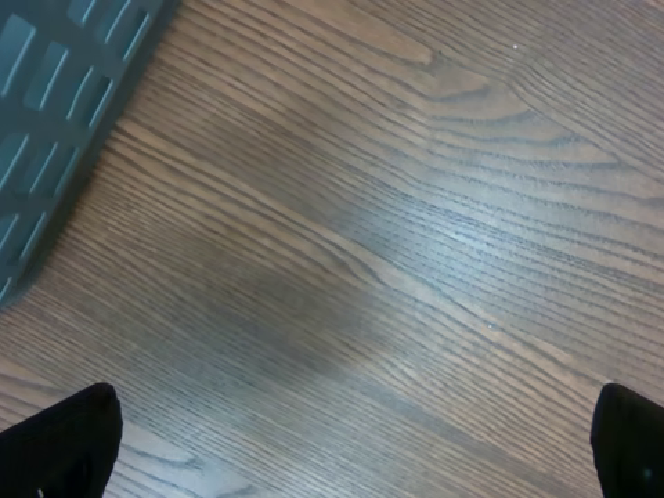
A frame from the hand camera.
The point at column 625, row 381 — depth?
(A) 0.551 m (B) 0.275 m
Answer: B
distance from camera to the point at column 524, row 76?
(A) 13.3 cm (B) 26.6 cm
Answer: B
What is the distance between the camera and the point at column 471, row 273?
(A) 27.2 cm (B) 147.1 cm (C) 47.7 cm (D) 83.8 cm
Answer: A
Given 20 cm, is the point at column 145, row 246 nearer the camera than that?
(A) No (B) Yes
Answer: A
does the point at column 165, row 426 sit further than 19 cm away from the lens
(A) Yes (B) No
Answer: A
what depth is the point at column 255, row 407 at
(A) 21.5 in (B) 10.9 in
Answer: B
